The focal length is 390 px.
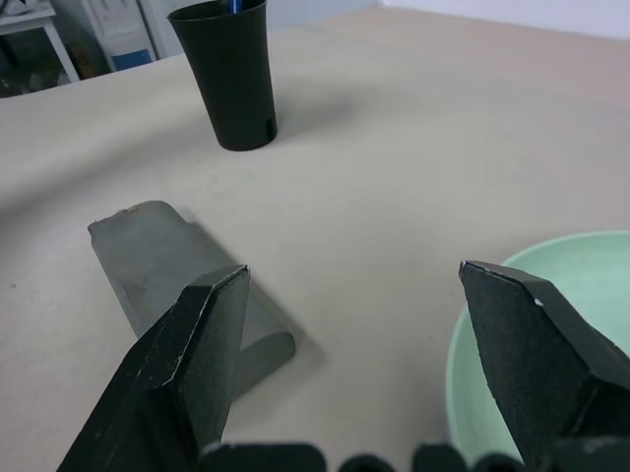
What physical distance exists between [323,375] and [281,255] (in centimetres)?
8.7

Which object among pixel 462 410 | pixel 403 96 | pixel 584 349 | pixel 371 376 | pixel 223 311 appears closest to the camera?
pixel 584 349

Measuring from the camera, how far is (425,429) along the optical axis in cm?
15.4

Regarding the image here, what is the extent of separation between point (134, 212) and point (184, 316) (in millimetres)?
195

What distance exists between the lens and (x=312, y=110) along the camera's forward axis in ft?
1.324

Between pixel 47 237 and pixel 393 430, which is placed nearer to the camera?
pixel 393 430

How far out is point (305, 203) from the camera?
0.283 metres

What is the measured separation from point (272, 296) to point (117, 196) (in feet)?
0.606

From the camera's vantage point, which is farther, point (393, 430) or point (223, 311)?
point (393, 430)

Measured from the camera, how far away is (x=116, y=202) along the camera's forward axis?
312 mm

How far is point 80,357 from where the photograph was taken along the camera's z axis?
20.6 cm

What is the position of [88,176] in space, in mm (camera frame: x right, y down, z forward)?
(-203, -55, 351)

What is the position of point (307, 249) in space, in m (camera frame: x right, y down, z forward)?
(-0.002, 0.008, 0.245)

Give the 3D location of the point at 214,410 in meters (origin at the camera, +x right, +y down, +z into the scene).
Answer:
(-0.019, 0.034, 0.075)

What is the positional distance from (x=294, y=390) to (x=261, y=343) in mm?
30

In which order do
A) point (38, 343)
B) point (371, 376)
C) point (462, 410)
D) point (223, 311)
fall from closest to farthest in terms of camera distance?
point (223, 311)
point (462, 410)
point (371, 376)
point (38, 343)

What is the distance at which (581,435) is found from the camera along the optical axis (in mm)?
62

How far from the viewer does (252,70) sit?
303 millimetres

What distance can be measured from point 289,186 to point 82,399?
7.56 inches

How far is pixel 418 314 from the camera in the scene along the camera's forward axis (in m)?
0.198

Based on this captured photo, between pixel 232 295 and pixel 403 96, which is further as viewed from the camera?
pixel 403 96

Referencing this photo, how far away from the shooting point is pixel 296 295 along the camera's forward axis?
0.709ft

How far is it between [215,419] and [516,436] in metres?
0.059
